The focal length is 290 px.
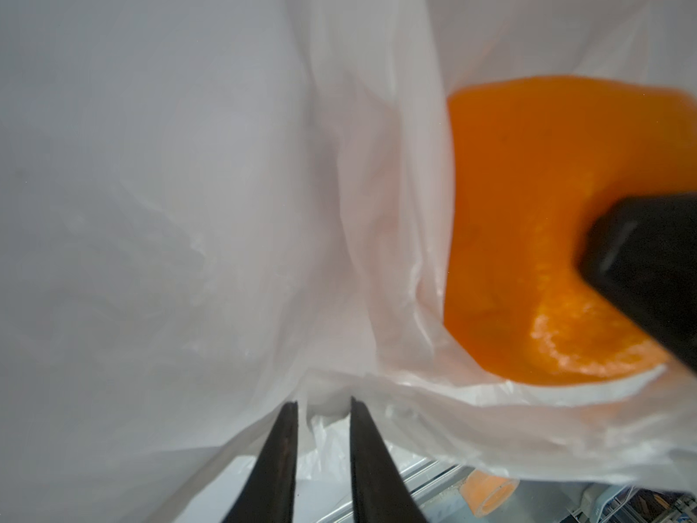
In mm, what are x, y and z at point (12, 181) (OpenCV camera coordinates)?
(-81, -18, 63)

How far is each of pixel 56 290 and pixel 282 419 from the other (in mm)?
71

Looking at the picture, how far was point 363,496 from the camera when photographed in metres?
0.066

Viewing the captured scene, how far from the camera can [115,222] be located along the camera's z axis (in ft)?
0.238

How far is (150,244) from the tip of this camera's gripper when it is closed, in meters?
0.073

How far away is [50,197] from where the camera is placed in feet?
0.220

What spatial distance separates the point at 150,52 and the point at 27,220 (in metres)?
0.051

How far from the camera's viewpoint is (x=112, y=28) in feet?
0.192

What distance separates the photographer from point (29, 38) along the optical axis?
54 millimetres

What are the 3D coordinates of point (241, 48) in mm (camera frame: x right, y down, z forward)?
(-27, -50, 70)

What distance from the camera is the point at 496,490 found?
27.4cm

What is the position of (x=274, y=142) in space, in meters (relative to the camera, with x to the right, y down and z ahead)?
(-0.022, -0.032, 0.082)

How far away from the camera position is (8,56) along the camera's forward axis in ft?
0.175

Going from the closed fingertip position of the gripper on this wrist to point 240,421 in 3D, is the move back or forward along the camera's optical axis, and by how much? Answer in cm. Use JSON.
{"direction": "forward", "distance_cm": 3.2}

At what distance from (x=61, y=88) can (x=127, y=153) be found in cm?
1.6

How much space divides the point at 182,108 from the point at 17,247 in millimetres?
54

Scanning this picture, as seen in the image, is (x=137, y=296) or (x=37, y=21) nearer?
(x=37, y=21)

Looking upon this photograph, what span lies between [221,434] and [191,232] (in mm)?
90

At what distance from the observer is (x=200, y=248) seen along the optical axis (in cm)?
8.5

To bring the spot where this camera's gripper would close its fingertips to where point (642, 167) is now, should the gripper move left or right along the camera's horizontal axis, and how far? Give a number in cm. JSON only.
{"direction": "right", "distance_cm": 6.6}

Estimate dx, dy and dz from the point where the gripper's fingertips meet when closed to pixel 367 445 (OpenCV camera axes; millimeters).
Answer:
(13, -5, -20)

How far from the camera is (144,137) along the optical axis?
69mm

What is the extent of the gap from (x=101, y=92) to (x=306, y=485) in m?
0.202
